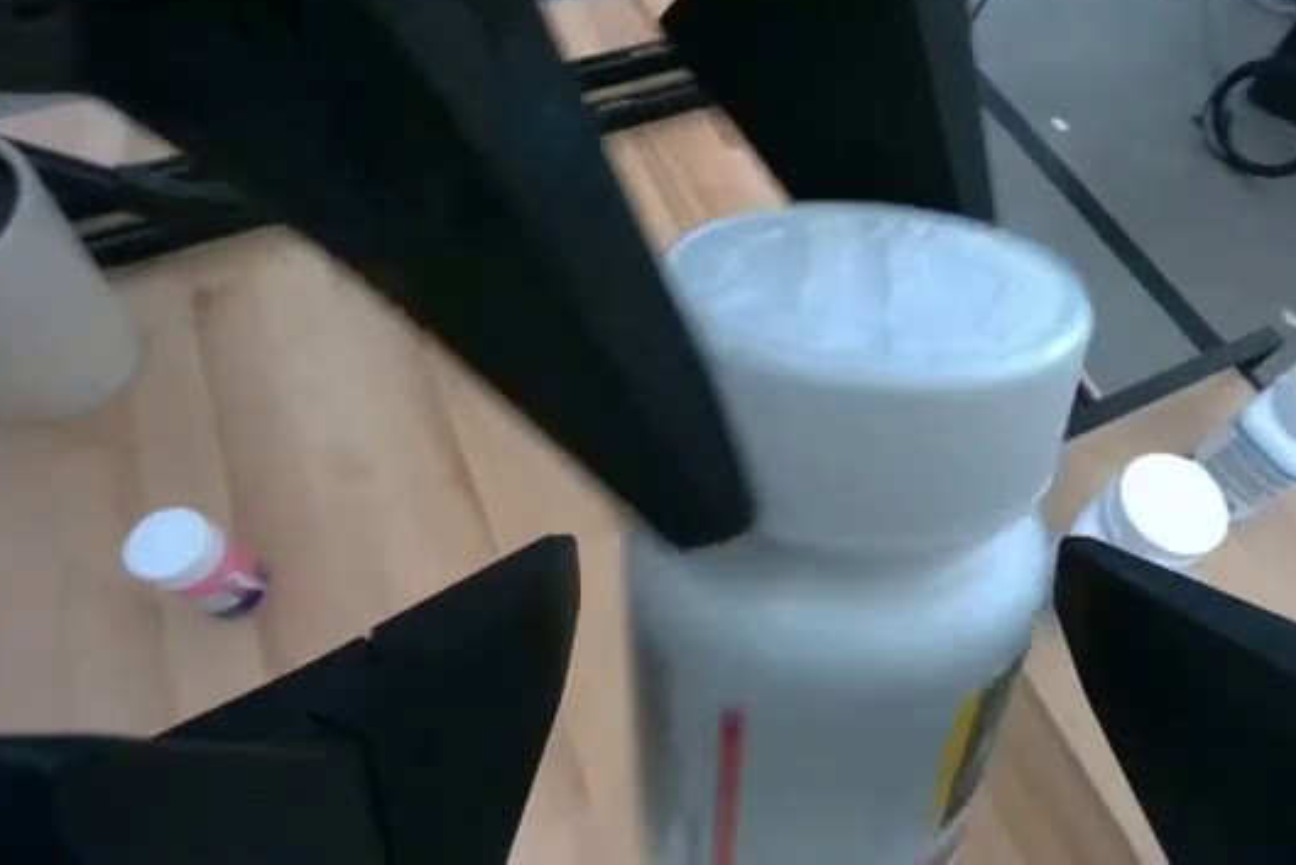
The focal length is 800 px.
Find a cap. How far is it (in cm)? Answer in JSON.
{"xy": [172, 550], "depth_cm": 38.9}
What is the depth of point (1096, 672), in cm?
9.6
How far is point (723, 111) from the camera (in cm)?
12.3
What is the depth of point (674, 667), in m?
0.084
